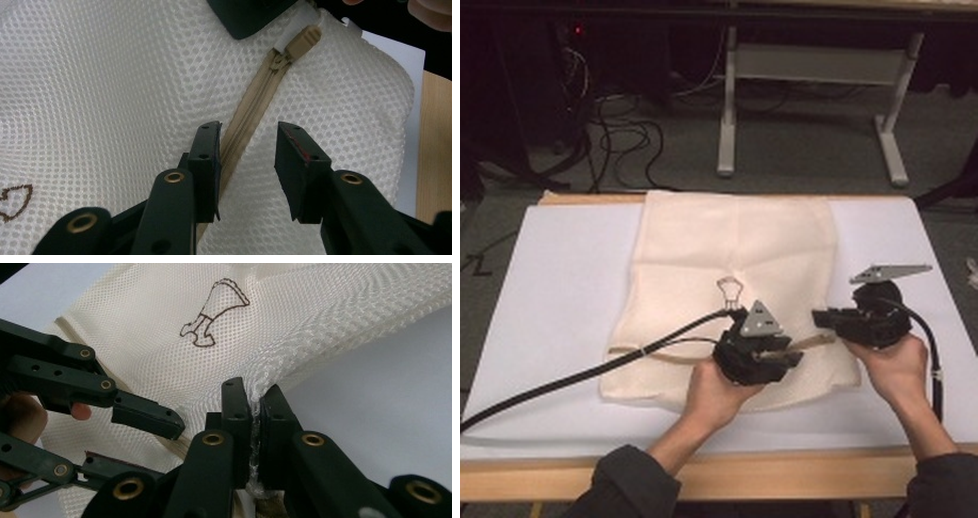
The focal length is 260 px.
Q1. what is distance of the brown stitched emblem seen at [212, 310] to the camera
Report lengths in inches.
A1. 10.1 inches.

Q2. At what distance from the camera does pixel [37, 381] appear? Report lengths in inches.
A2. 5.5 inches.

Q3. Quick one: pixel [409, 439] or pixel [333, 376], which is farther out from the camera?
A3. Pixel [333, 376].

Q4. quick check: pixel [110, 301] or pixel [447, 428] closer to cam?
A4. Pixel [447, 428].

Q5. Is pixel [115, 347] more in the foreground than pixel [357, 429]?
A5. Nope.

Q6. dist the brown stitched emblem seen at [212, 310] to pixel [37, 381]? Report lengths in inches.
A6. 6.5 inches.

